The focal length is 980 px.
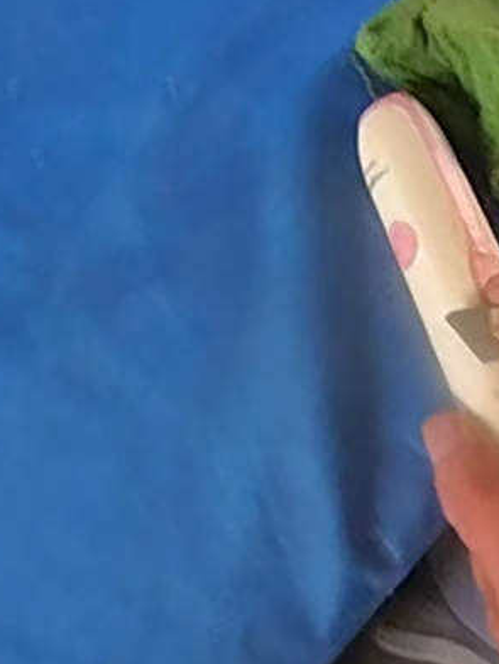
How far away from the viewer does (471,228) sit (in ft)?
0.989

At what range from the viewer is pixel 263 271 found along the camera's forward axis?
330 millimetres

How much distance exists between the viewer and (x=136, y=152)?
13.69 inches

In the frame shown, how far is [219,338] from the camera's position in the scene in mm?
328

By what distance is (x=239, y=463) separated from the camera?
31.8cm

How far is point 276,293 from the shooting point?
327 millimetres

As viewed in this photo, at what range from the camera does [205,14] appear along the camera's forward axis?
35.1 cm

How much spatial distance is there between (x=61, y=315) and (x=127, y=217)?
4.0 cm

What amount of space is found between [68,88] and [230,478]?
5.91 inches

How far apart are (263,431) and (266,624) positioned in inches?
2.28

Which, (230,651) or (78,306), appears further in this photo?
(78,306)

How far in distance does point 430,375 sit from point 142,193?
118 mm

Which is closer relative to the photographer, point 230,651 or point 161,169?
point 230,651

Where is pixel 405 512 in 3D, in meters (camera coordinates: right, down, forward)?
(0.050, 0.057, 0.313)

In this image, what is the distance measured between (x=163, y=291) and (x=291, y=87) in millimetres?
84

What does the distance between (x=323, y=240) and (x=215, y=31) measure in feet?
0.291

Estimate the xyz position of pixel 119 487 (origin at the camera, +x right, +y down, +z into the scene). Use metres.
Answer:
(-0.040, 0.049, 0.326)

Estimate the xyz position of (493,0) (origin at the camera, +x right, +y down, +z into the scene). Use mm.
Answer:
(84, -115, 324)

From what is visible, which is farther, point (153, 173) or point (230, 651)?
point (153, 173)

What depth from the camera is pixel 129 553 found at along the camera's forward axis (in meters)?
0.321

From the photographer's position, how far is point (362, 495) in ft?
1.018
